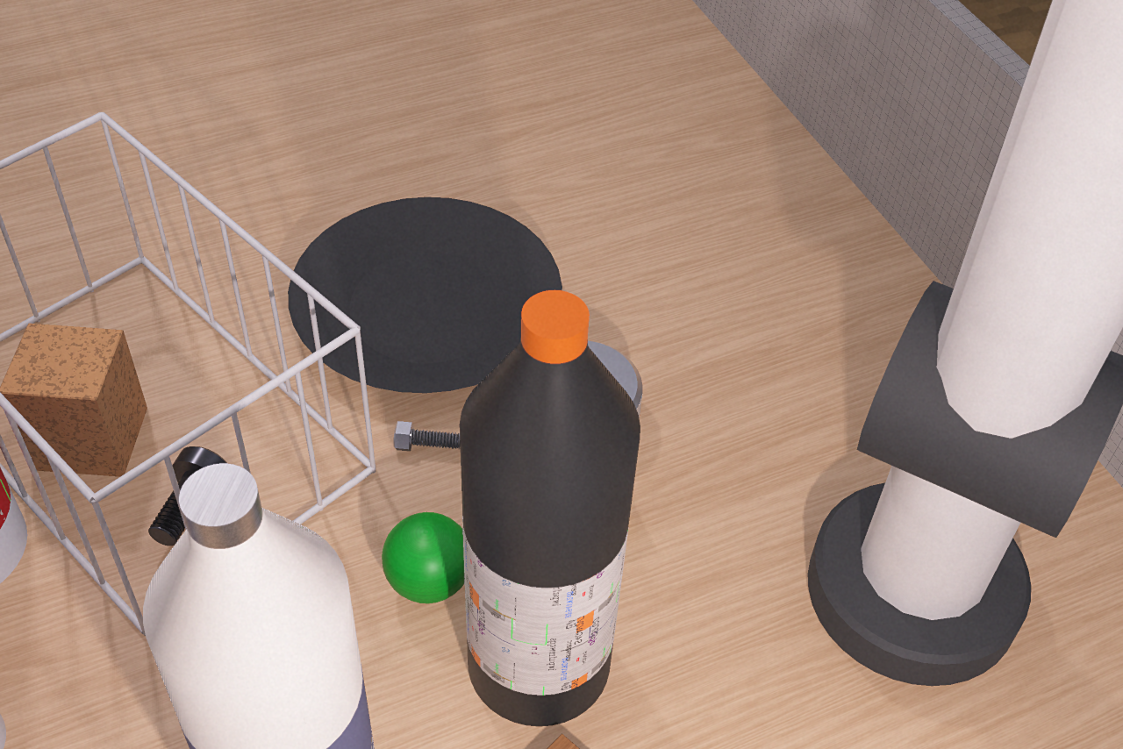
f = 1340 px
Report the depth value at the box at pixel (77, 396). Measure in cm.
I'd say 84.5 centimetres.
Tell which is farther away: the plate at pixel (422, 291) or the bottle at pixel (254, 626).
I'd go with the plate.
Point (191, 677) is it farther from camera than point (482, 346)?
No
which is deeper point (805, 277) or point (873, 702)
Looks like point (805, 277).
